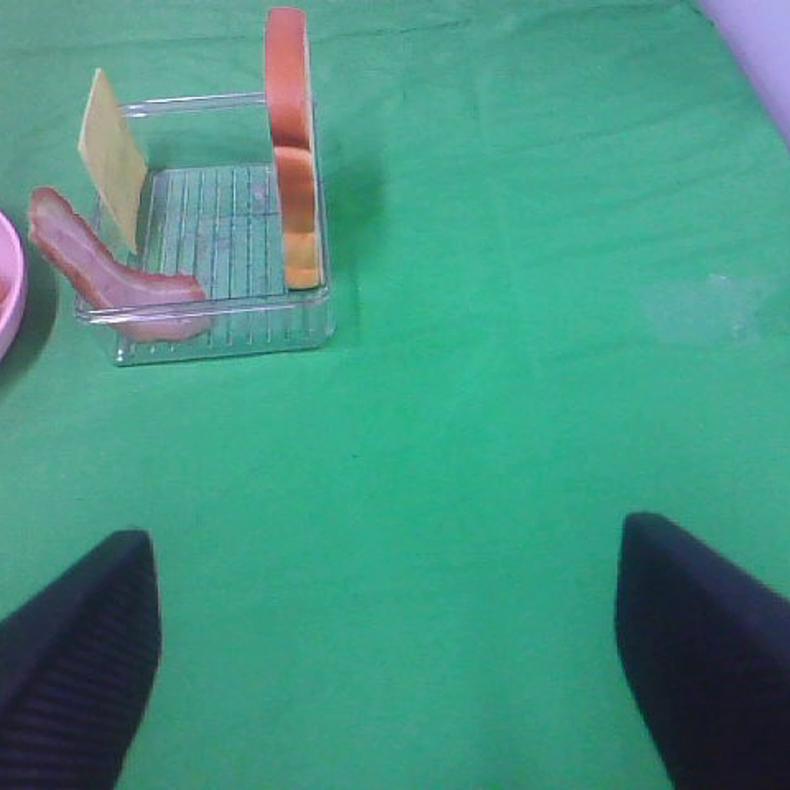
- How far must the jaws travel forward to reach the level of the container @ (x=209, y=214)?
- 43.6 centimetres.
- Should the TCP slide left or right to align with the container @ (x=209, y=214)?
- Left.
